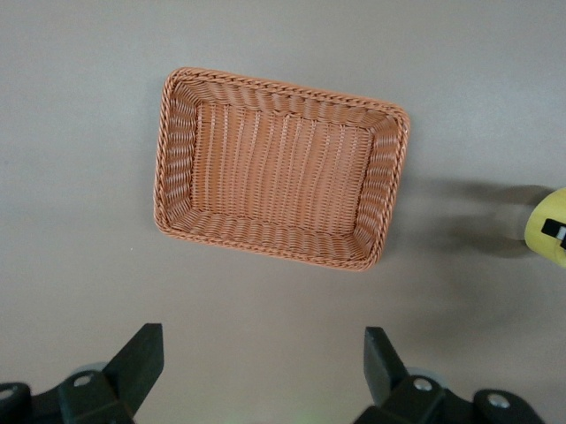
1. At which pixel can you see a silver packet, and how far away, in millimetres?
not found
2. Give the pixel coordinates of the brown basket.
176,158
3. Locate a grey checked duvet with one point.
grey checked duvet not visible
